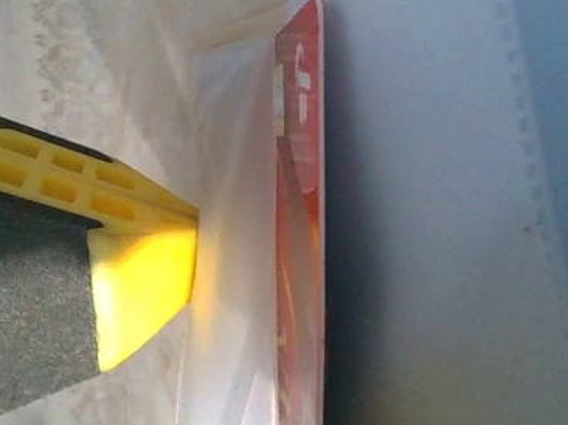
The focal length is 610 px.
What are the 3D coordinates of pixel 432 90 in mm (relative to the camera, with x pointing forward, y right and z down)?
(86, 21, -17)

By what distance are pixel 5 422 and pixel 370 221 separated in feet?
1.89

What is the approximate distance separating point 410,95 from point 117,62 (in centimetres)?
18.3

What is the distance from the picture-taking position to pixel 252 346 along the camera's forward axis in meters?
0.14

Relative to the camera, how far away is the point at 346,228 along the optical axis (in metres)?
0.11

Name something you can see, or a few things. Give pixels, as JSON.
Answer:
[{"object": "red credit card", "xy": [303, 252]}, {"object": "clear sleeve", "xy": [232, 252]}]

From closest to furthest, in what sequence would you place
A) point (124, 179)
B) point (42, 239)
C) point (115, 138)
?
point (42, 239), point (124, 179), point (115, 138)

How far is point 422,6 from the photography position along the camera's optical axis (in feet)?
0.29

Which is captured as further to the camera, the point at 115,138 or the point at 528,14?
the point at 115,138

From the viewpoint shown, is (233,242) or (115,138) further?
(115,138)

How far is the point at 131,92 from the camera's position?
0.760 feet

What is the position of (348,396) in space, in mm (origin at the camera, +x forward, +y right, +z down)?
(107, 12, 33)

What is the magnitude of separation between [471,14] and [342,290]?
0.05 meters

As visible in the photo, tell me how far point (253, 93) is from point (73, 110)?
8.72 inches

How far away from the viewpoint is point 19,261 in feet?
0.41

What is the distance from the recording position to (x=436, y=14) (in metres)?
0.09

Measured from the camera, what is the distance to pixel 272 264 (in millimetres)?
131

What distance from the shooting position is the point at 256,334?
0.14 metres
